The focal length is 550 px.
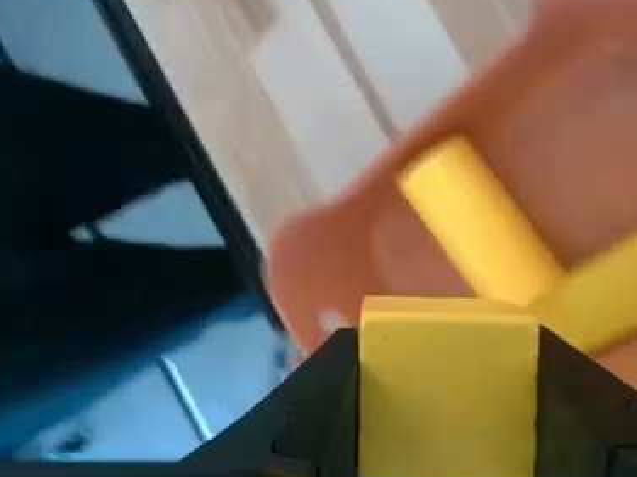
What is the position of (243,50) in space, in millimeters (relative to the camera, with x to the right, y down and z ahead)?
(-35, -90, 270)

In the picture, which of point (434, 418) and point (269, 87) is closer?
point (434, 418)

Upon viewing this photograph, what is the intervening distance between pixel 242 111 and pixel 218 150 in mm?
28

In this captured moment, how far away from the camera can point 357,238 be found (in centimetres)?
23.7

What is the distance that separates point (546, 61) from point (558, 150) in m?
0.031

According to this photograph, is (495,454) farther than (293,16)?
No

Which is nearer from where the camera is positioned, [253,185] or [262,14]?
[262,14]

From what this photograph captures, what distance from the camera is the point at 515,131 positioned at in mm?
198

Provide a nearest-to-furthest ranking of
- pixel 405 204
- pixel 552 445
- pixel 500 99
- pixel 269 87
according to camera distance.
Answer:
pixel 552 445 < pixel 500 99 < pixel 405 204 < pixel 269 87

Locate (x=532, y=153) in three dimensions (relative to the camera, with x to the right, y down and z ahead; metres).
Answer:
(0.079, -0.031, 0.196)

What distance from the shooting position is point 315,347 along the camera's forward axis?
215 millimetres

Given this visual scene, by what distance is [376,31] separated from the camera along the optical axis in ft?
0.734

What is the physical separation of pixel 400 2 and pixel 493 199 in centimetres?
8.8

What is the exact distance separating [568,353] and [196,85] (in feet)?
0.832

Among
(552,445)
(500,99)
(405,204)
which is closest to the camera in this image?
(552,445)

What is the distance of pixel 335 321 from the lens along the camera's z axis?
0.223 metres

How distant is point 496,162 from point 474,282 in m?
0.047

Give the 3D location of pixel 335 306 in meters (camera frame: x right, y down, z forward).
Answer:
(0.007, 0.028, 0.225)

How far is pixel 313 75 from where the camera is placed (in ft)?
0.815

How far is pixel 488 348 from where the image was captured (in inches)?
3.40

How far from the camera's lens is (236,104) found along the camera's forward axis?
0.921ft

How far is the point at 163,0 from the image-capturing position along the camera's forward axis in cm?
29.4
